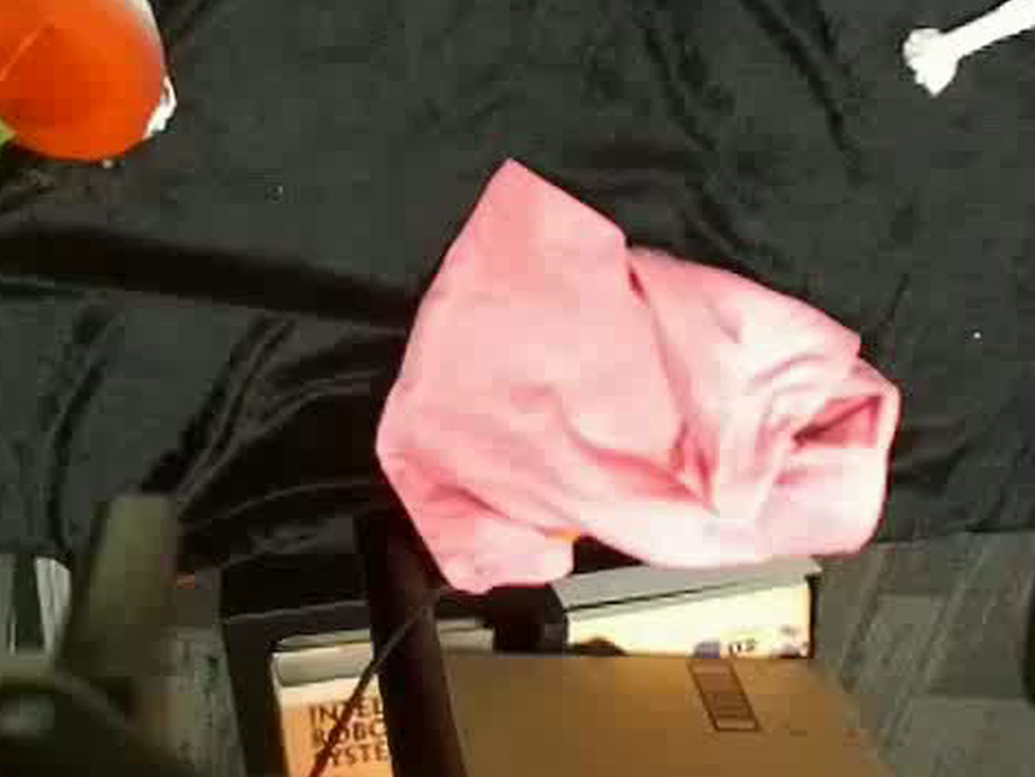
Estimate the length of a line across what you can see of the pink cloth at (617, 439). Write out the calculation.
True span ≈ 23.0 cm
Edges: (412, 339), (844, 550)
Apparent span = √((844 − 412)² + (550 − 339)²) = 481 px
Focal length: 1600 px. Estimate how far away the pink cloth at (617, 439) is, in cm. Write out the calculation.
Depth = focal length × true span / apparent span = 1600 × 23.0 / 481 = 76.5 cm
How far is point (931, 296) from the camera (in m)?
0.742
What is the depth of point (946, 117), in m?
0.696
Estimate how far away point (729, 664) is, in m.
1.315
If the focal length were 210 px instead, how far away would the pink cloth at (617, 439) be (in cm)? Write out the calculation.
Depth = focal length × true span / apparent span = 210 × 23.0 / 481 = 10.0 cm
